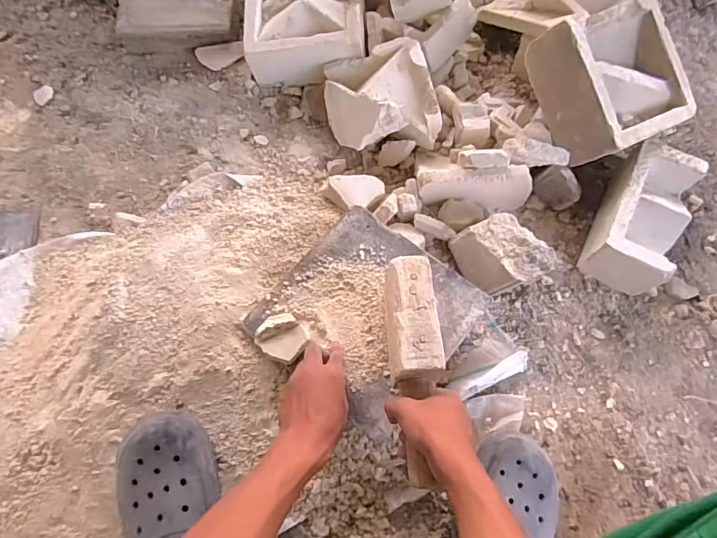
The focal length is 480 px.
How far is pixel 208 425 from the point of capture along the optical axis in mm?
608

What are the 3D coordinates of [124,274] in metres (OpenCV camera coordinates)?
(-0.325, 0.007, 0.661)

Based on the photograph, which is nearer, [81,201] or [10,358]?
[10,358]

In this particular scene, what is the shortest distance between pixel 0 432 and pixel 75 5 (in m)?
0.81

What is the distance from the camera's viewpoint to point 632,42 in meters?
0.73

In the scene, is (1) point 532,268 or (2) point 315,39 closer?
(1) point 532,268

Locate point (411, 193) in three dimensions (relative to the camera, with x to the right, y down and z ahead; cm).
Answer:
(8.1, -11.7, 73.5)

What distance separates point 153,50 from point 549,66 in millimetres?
686

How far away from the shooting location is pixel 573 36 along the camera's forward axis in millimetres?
650

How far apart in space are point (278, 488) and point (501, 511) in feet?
0.61

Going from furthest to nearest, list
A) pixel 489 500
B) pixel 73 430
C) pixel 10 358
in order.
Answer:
pixel 10 358 → pixel 73 430 → pixel 489 500

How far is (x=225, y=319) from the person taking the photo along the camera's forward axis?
62.9 centimetres

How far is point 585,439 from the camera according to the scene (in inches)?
25.37

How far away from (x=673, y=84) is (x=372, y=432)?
0.68 meters

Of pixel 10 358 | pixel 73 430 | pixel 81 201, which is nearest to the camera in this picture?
pixel 73 430

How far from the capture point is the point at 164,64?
878 millimetres

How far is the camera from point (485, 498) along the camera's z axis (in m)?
0.40

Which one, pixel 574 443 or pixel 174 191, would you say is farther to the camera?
pixel 174 191

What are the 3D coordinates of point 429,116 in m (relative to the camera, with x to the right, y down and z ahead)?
(0.109, -0.234, 0.734)

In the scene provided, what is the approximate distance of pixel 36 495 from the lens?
59.4 cm

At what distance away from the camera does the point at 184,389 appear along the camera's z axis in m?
0.61

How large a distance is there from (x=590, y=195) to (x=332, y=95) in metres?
0.46

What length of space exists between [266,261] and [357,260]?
129 mm
